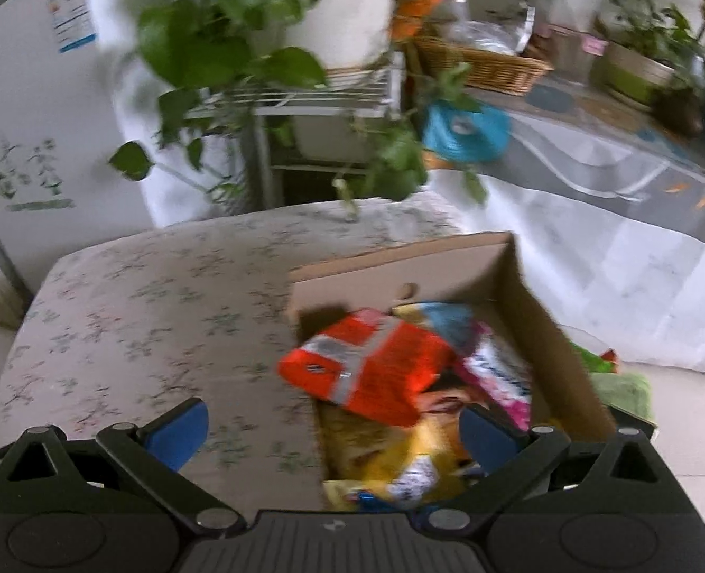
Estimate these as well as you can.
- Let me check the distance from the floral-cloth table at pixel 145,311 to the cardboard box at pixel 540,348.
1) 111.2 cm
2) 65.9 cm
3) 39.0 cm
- 3)
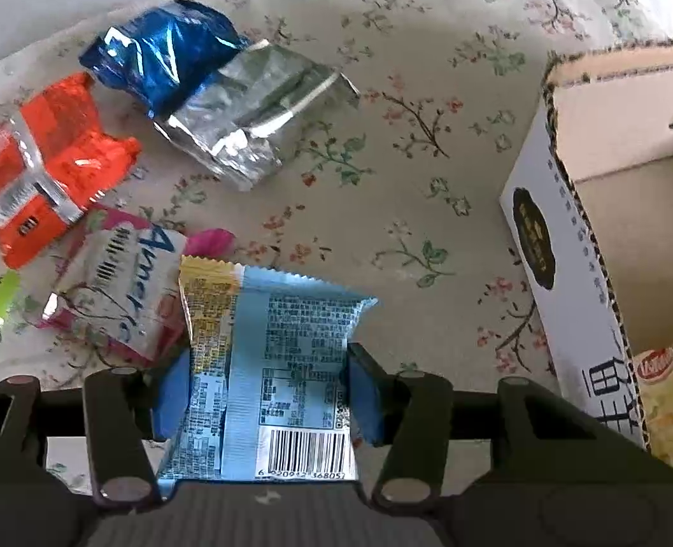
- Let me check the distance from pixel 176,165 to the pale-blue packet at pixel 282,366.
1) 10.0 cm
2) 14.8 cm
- 2)
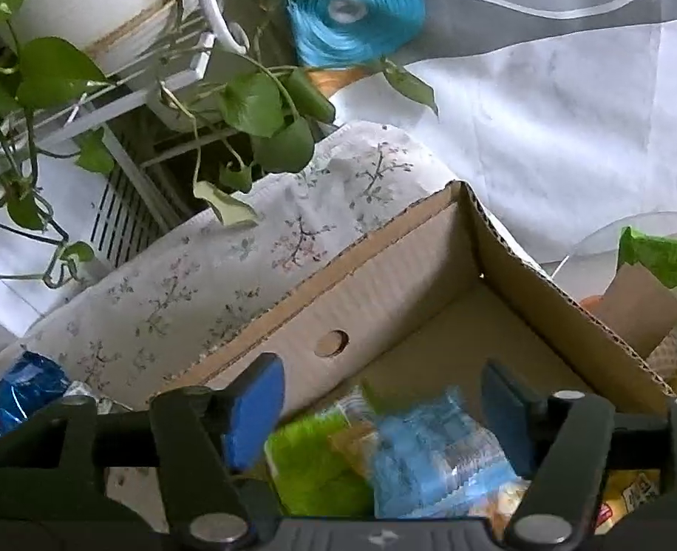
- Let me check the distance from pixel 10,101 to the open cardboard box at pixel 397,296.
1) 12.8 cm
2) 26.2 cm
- 2)
